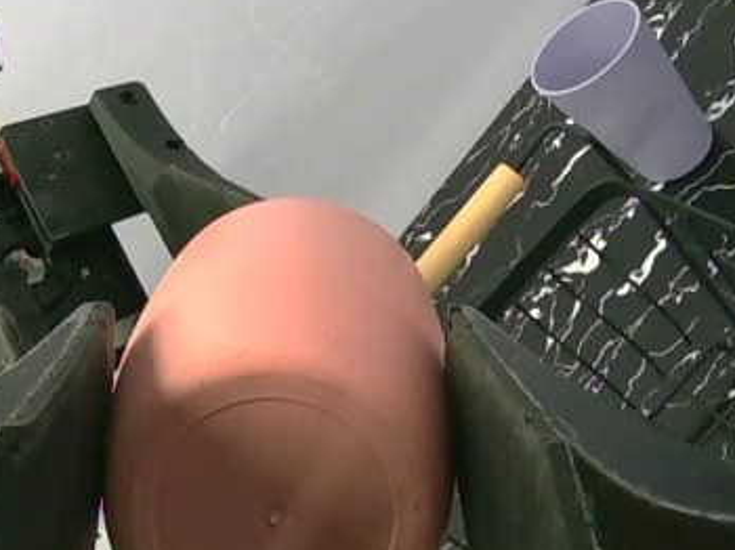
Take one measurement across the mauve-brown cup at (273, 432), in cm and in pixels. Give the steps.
Actual span ≈ 5.0 cm
Endpoints: (112, 432), (448, 432)
Apparent span = 448 - 112 = 336 px
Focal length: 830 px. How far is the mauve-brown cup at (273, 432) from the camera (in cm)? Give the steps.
Depth = focal length · actual span / apparent span = 830 · 5.0 / 336 = 12.4 cm
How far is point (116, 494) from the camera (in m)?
0.121
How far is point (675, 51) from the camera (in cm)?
70.1
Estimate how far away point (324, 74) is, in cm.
82.5
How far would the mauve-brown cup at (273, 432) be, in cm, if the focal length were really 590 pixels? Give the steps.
Depth = focal length · actual span / apparent span = 590 · 5.0 / 336 = 8.8 cm
